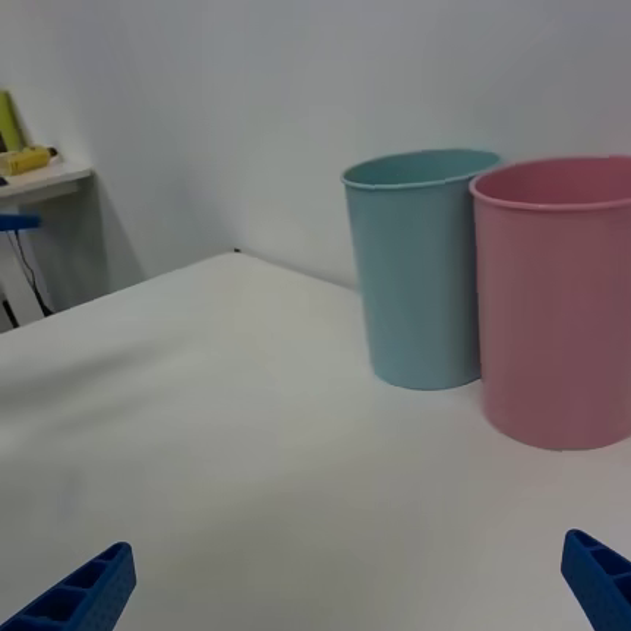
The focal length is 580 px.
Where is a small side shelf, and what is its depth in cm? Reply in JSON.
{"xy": [34, 177], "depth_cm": 163.3}
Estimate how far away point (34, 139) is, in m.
1.941
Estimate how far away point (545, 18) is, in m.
0.515
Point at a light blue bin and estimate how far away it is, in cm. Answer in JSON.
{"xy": [423, 270], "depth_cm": 55.6}
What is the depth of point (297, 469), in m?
0.545
